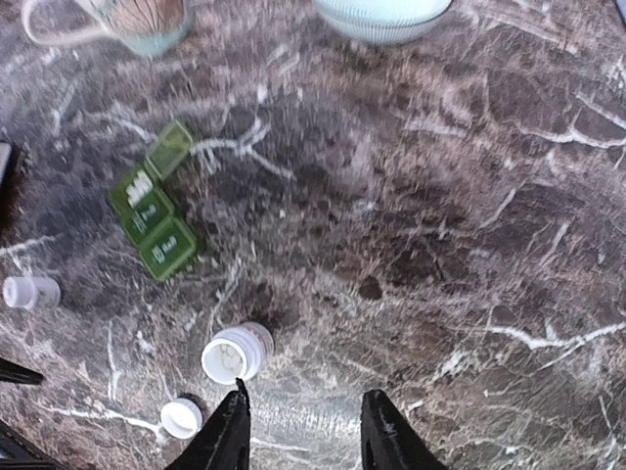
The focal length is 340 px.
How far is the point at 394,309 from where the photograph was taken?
8.38 inches

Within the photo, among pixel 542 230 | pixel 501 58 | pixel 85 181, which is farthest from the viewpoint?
pixel 85 181

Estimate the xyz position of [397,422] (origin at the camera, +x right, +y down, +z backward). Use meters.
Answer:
(0.023, 0.046, -0.072)

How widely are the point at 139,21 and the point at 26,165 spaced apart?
0.21 metres

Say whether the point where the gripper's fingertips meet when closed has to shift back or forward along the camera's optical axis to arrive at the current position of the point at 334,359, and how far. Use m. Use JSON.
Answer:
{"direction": "forward", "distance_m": 0.120}

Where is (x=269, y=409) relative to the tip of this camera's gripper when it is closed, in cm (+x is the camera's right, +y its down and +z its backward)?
(-2.4, 7.0, -12.0)

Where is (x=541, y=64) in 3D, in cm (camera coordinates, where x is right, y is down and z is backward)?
(21.3, -15.3, -22.1)

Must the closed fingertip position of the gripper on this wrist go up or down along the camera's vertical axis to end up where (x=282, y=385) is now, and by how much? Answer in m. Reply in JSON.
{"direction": "down", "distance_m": 0.051}

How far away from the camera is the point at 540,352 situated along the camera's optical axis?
0.19 metres

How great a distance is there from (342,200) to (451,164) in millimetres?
83

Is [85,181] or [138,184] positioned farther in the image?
[85,181]

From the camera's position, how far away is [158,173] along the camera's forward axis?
0.23m

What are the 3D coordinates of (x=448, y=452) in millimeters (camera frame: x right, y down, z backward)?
(104, 156, -192)

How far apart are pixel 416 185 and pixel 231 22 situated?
22.4 cm

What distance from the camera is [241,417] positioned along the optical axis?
0.09 m

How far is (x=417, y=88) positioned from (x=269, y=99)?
4.54 inches

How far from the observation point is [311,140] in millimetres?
237

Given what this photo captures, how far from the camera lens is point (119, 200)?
0.24m

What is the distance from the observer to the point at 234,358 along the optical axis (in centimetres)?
16.7

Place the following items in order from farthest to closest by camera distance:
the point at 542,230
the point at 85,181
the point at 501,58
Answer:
the point at 85,181 > the point at 501,58 > the point at 542,230

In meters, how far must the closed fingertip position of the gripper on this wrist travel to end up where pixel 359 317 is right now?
0.13

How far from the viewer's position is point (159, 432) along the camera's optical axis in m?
0.22

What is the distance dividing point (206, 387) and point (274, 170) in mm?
166

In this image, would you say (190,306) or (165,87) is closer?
(190,306)

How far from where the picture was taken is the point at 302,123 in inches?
9.45

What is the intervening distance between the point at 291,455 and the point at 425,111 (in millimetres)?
272

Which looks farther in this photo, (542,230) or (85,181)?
(85,181)
